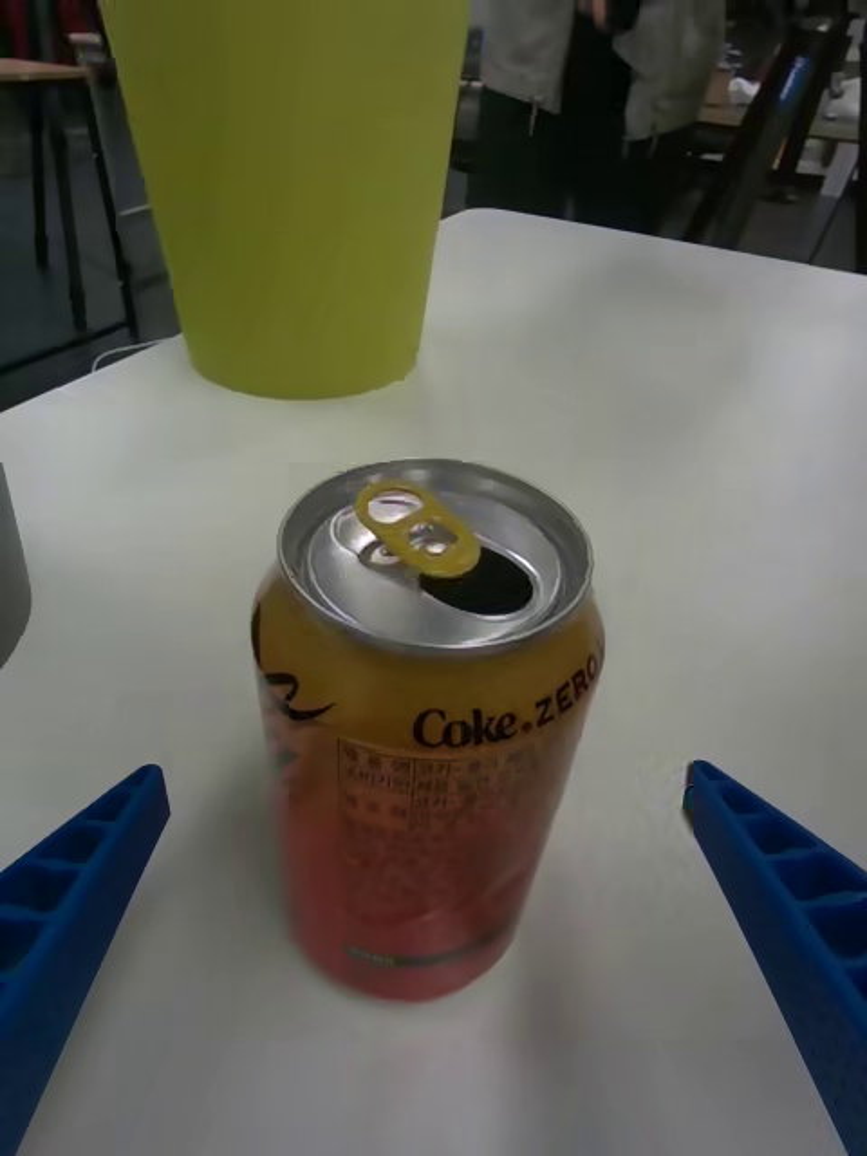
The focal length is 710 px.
Query: For a 90 millimetres opening, is the can narrow enough? Write 1 for yes and 0 for no.
Result: 1
Query: How far into the scene is the can, counting from the camera?
Result: 107 millimetres
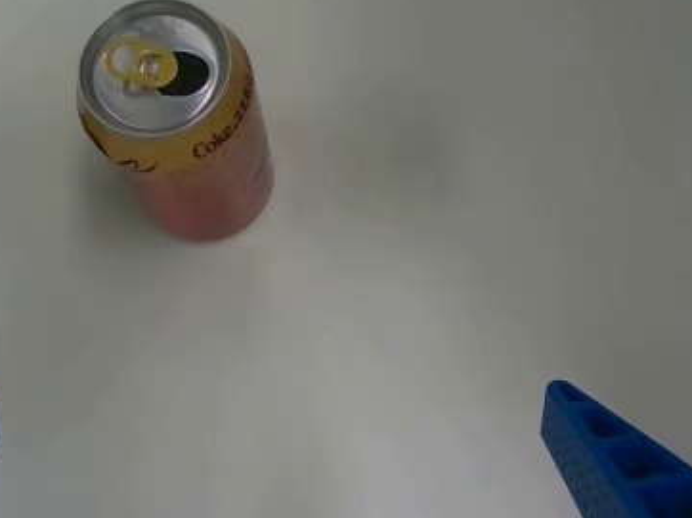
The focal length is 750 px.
Query: How far into the scene is the can, counting from the camera?
Result: 258 millimetres
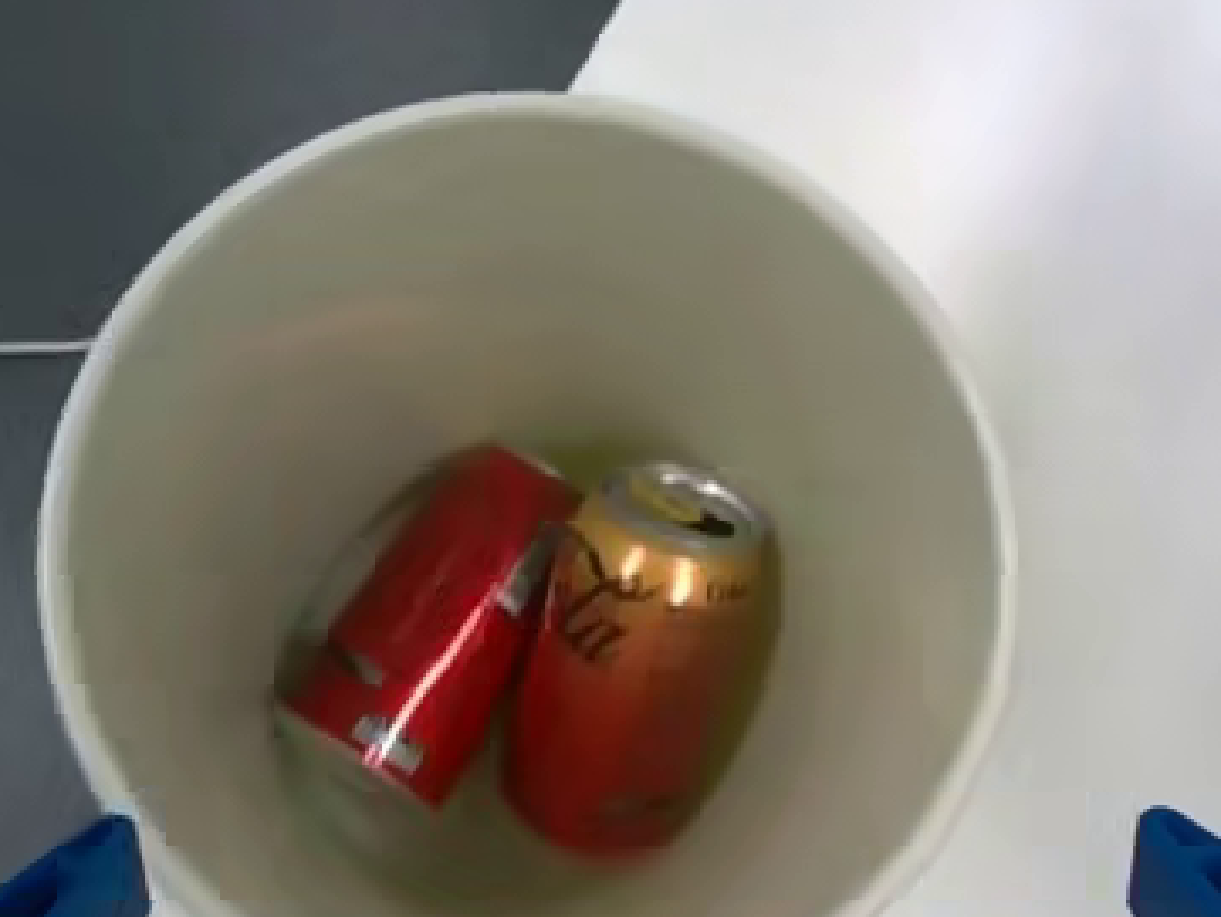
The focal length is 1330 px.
Query: How far into the scene is the small red can at column 434, row 637, counting from the camera?
Result: 439 millimetres
